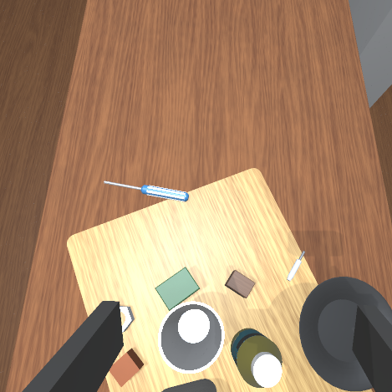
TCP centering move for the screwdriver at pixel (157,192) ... left by 12.9cm / up by 1.0cm
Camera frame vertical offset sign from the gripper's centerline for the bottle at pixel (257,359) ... down
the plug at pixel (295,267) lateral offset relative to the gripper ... right by 9.0cm
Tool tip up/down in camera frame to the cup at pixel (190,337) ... down
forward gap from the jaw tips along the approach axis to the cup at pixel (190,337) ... 21.9cm
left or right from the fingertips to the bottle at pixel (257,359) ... right
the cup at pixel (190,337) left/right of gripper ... left
